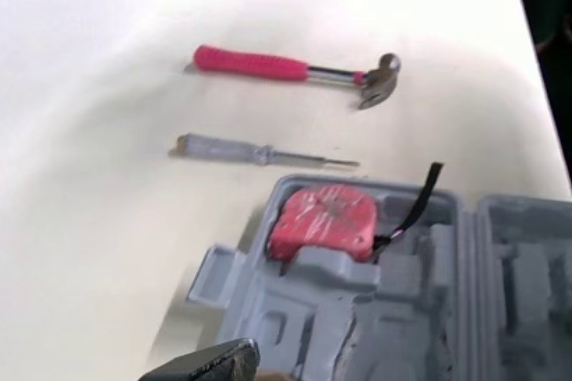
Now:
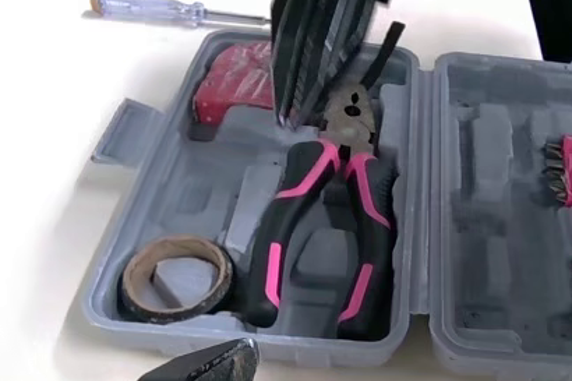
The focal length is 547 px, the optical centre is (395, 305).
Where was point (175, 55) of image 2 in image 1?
[248, 193]
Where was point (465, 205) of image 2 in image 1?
[509, 340]
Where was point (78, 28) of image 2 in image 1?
[165, 168]
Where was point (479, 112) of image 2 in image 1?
[518, 251]
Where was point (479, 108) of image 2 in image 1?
[518, 247]
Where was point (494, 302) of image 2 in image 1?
out of view
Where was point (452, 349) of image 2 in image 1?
out of view
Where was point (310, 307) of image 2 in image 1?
out of view
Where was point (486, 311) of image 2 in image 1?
out of view
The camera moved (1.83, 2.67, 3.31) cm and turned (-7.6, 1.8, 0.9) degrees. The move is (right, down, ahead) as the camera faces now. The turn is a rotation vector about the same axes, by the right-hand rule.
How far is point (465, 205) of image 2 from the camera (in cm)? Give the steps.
Same point in image 1: (509, 340)
Lens distortion: small
With the camera's turn undone = (509, 340) rotated by (7.6, -1.8, -0.9) degrees = (491, 266)
Shift in y = 266 − 205 = 61 px
Pixels from centre = 266 − 305 = -39 px
Depth = (focal length × move down − pixels from centre × move ahead) / shift = (547 × 2.67 − (-39) × 3.31) / 61 = (1460.49 − (-129.09)) / 61 = 1589.58 / 61 = 26.1 cm
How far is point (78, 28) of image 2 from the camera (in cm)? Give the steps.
Same point in image 1: (165, 168)
Lens distortion: too large to triangulate
Depth by eye ≈ 32.3 cm
